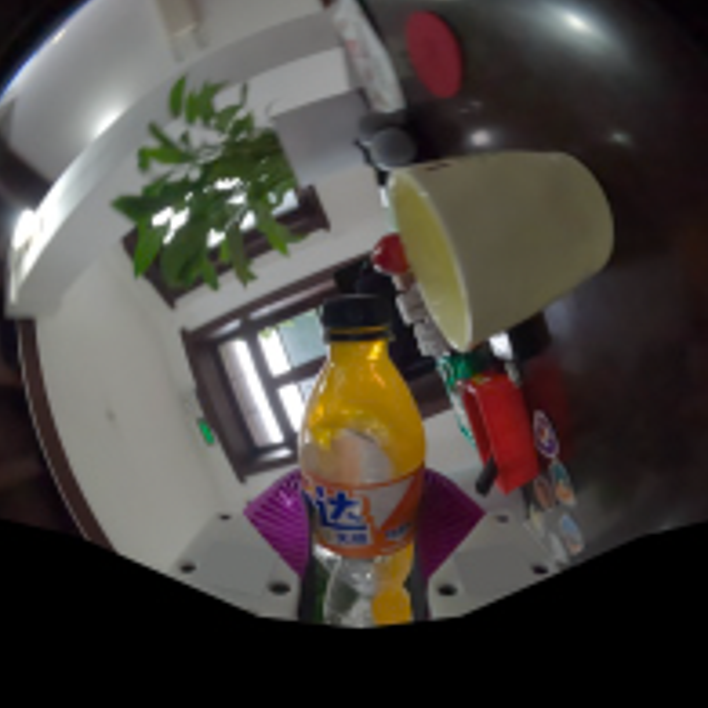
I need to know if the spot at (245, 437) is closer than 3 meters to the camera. No.
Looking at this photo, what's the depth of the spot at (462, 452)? 3.24 meters from the camera.
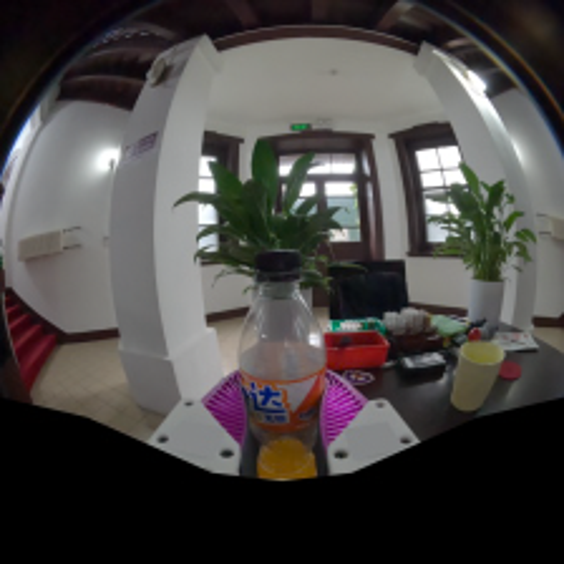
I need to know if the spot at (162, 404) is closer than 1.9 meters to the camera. Yes.
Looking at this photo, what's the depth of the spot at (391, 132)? 2.94 meters from the camera.
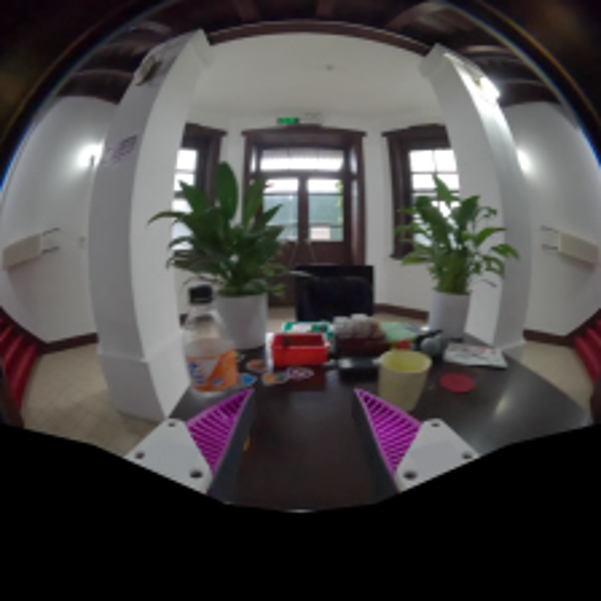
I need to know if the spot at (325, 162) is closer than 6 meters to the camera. Yes.
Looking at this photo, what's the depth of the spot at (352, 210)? 3.65 meters from the camera.
